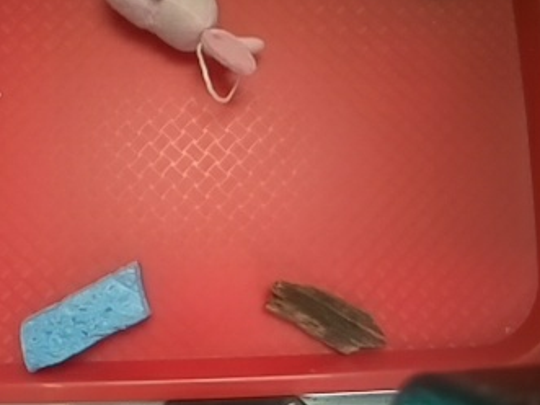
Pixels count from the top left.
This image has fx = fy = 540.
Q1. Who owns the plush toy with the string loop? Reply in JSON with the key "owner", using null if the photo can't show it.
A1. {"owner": null}

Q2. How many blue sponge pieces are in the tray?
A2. There is one blue sponge piece in the tray.

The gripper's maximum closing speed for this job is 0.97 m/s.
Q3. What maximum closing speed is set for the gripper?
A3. The gripper's maximum closing speed is set to 0.97 m/s.

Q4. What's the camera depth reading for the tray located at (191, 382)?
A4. Approximately 254 mm.

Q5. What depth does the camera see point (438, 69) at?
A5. It's about 322 mm away.

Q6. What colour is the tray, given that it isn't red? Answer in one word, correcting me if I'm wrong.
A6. Red

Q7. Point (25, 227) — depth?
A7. Point (25, 227) sits about 275 mm away.

